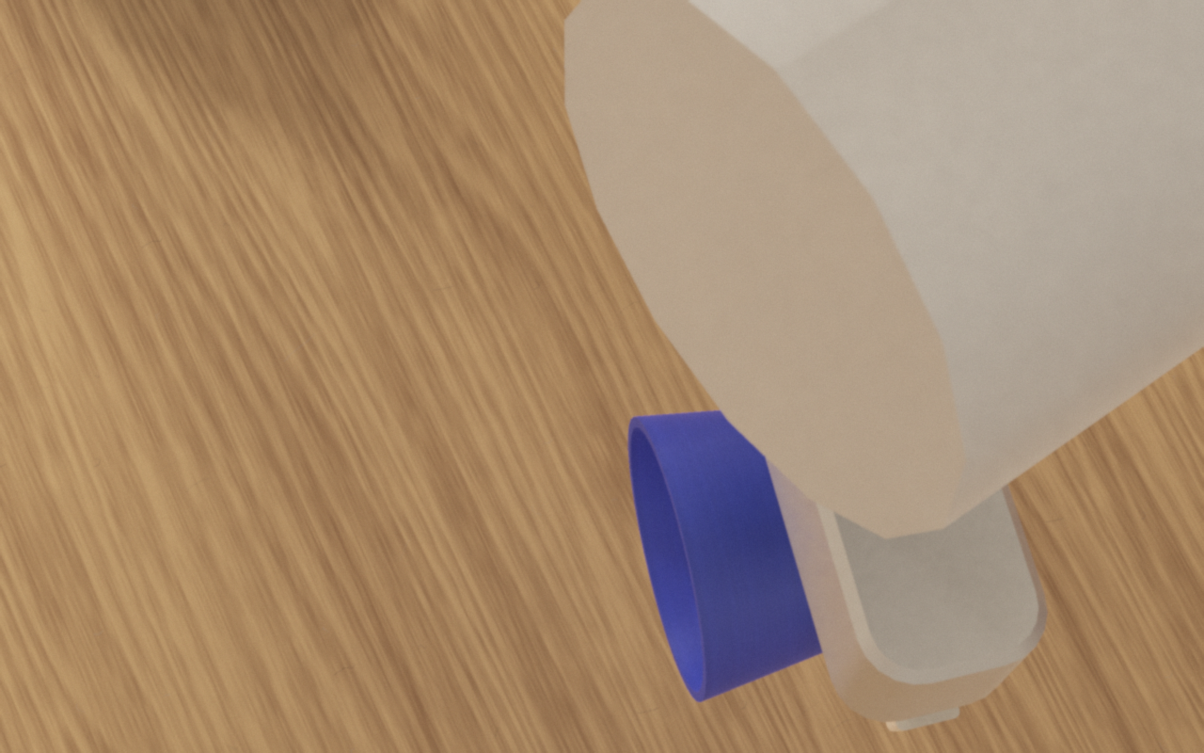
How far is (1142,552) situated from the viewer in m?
0.768

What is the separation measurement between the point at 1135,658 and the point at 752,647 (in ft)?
0.702

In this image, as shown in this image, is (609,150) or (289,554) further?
(289,554)

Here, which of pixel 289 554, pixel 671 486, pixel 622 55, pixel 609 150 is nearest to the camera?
pixel 622 55

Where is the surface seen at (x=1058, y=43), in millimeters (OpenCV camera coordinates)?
(70, -51, 336)

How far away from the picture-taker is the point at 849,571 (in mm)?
504

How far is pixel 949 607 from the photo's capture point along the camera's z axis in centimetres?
50.2

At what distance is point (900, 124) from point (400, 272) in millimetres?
447

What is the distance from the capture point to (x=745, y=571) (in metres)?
0.588

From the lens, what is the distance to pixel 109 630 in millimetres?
706

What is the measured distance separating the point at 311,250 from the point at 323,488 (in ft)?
0.278

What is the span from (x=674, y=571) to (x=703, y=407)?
11.1 centimetres

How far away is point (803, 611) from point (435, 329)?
0.686ft

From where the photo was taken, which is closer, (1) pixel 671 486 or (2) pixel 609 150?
(2) pixel 609 150

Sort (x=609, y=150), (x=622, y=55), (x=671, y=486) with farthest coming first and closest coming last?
(x=671, y=486), (x=609, y=150), (x=622, y=55)

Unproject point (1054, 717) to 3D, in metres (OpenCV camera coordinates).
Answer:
(0.153, 0.115, 0.744)

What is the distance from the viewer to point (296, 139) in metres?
0.770

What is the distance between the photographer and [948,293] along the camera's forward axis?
1.077 feet

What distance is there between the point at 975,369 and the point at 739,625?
26.6cm

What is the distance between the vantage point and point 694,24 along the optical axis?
34.2cm

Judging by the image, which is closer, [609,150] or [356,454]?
[609,150]

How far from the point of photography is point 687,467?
0.595 metres

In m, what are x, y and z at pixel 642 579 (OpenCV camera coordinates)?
(0.014, 0.068, 0.738)
